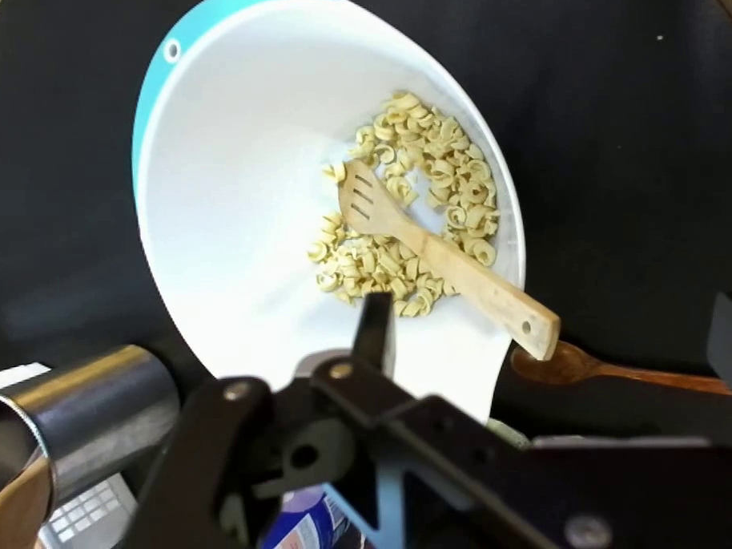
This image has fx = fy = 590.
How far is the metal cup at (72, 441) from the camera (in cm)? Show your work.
Actual size ≈ 12.5 cm
Opposite edges: (51, 371), (86, 488)
Apparent size = √((86 - 51)² + (488 - 371)²) = 122 px
Distance from the camera = focal length × actual size / apparent size = 590 × 12.5 / 122 = 60.5 cm
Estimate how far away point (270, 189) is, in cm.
49.5
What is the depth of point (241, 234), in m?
0.481
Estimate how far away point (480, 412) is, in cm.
36.1
